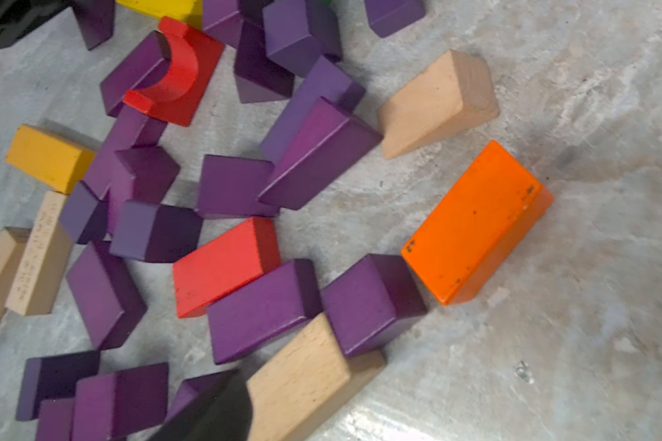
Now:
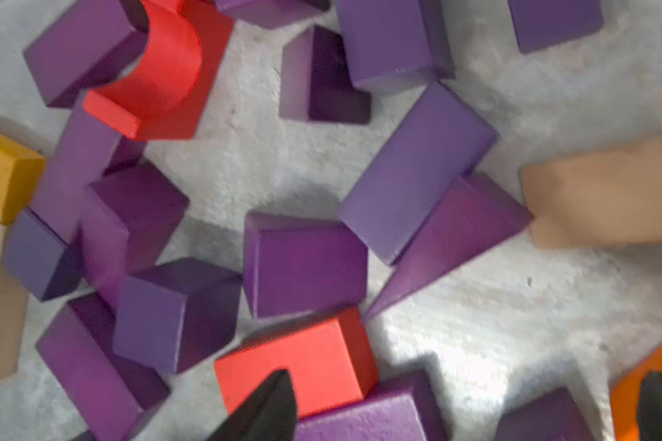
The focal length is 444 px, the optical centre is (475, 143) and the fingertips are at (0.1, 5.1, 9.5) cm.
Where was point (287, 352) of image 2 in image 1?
[217, 247]
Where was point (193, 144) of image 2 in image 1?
[189, 130]
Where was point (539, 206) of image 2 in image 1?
[385, 129]
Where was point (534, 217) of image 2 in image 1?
[383, 137]
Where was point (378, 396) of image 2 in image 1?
[272, 271]
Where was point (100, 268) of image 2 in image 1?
[116, 215]
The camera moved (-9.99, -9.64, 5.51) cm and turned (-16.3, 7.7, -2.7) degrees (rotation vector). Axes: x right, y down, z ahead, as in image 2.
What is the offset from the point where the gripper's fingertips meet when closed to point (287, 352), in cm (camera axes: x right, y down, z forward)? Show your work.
In image 1: (217, 247)
Lens distortion: small
With the camera's turn undone = (217, 247) rotated by (16.3, -7.7, 2.7) degrees = (135, 108)
Parallax in y = 108 - 352 = -244 px
Pixels from centre = 108 - 143 = -35 px
Depth = (focal length × move down - pixels from centre × move ahead) / parallax = (444 × (-9.64) - (-35) × 5.51) / (-244) = (-4280.16 - (-192.85)) / (-244) = -4087.31 / (-244) = 16.8 cm
Right of the camera ≈ -7.1 cm
Down from the camera ≈ 7.4 cm
From the fingertips = (right, down, depth) - fingertips = (-7.1, 7.4, 16.8) - (0.1, 5.1, 9.5) = (-7.2, 2.3, 7.3) cm
Between the fingers? no
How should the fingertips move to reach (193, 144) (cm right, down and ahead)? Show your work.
In image 1: (189, 130)
Lens distortion: small
With the camera's turn undone = (189, 130) rotated by (16.3, -7.7, 2.7) degrees = (79, -28)
Parallax in y = -28 - 144 = -172 px
Pixels from centre = -28 - 143 = -171 px
Depth = (focal length × move down - pixels from centre × move ahead) / parallax = (444 × (-9.64) - (-171) × 5.51) / (-172) = (-4280.16 - (-942.21)) / (-172) = -3337.95 / (-172) = 19.4 cm
Right of the camera = (x - centre x) × depth / focal length = (193 - 475) × 19.4 / 444 = -12.3 cm
Down from the camera = (y - centre y) × depth / focal length = (144 - 143) × 19.4 / 444 = 0.0 cm
From the fingertips = (right, down, depth) - fingertips = (-12.3, 0.0, 19.4) - (0.1, 5.1, 9.5) = (-12.4, -5.1, 9.9) cm
Between the fingers? no
